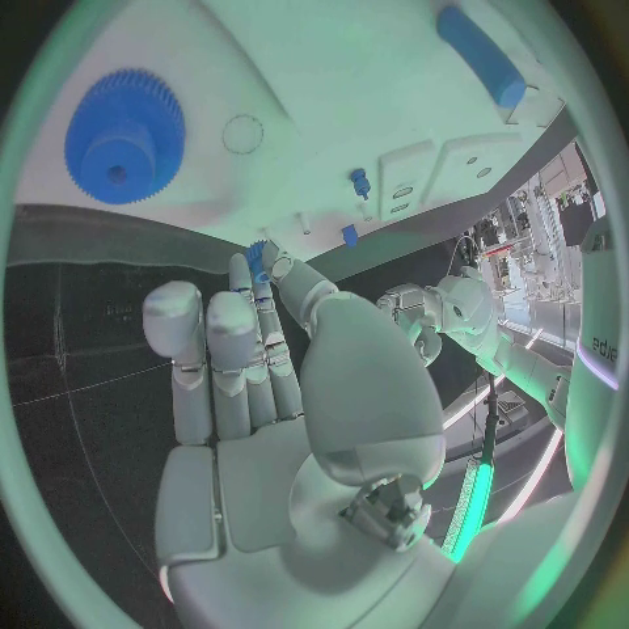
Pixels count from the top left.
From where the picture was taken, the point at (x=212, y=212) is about 0.132 m away.
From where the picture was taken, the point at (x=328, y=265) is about 0.439 m away.
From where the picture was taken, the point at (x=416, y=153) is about 0.114 m away.
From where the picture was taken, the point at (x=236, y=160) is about 0.093 m away.
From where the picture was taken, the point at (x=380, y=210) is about 0.210 m away.
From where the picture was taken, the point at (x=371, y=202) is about 0.195 m away.
